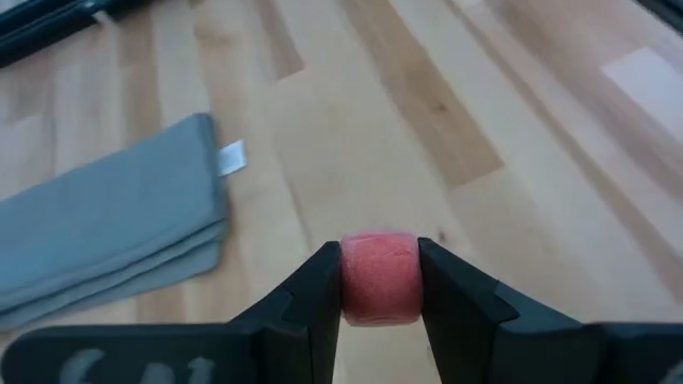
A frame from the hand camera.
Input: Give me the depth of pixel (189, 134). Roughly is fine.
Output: around 0.27 m
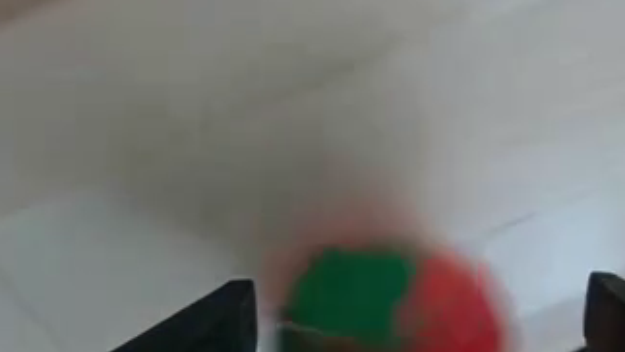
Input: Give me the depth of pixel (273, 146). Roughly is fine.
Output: around 0.11 m
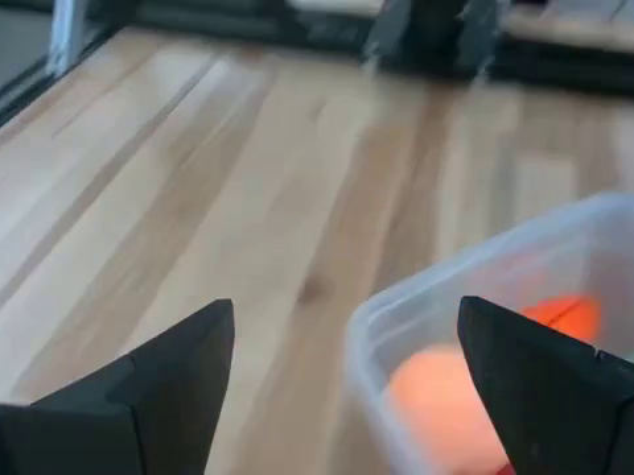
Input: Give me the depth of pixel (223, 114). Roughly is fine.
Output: around 0.40 m
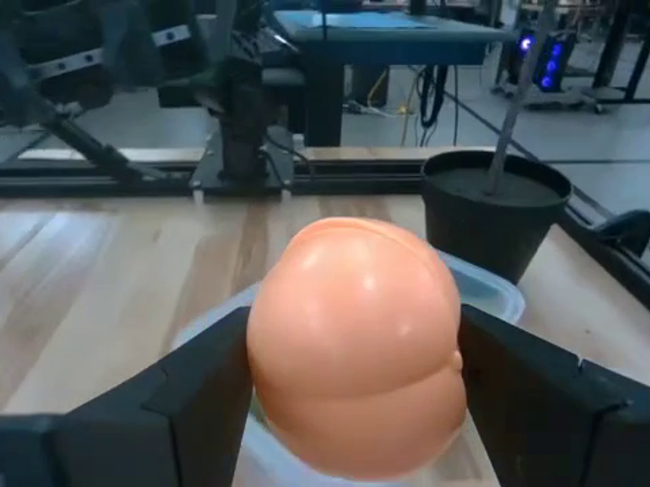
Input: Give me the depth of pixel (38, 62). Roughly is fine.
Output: around 0.30 m
